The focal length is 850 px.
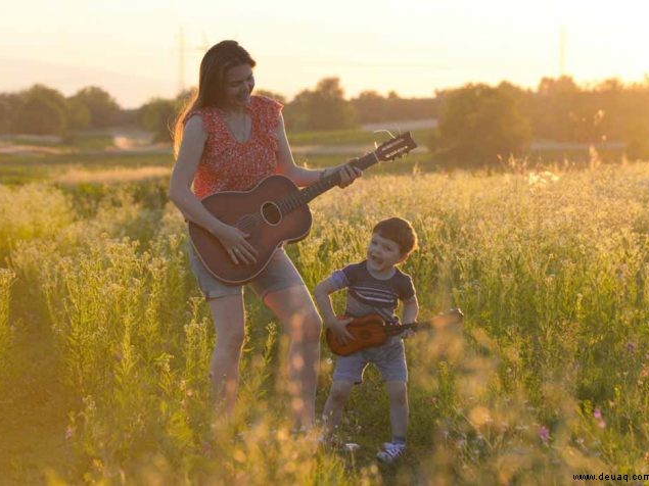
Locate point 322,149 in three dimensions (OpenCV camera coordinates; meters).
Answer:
(-0.13, -5.89, 53.28)

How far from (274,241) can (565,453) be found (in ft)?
5.72

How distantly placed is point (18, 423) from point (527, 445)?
3.10 m

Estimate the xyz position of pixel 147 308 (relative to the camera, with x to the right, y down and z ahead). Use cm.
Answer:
(-113, 42, 539)

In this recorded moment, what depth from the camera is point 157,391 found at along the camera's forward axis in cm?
529

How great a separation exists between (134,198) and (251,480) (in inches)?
637

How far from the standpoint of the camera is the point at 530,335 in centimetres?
567

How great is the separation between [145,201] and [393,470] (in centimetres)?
1462

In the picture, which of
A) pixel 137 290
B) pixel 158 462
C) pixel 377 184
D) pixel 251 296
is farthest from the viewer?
pixel 377 184

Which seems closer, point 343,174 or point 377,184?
point 343,174

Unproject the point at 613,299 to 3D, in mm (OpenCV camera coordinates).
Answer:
(1957, 384, 5754)

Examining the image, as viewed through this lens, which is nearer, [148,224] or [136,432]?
[136,432]

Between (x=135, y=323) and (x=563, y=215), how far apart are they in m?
3.62

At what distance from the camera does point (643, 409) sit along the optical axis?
435cm

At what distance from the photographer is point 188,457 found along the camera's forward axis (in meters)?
3.41

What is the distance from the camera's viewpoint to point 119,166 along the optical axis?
43.4m

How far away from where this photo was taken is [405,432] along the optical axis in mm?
4624

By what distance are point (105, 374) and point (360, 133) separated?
61.5m

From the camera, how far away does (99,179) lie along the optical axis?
30312 millimetres

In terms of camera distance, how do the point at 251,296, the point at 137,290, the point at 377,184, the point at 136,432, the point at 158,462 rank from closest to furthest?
the point at 158,462, the point at 136,432, the point at 137,290, the point at 251,296, the point at 377,184

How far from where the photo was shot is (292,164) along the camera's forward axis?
4623 millimetres

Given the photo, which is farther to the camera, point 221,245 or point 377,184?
point 377,184

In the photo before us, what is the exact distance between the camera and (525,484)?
141 inches
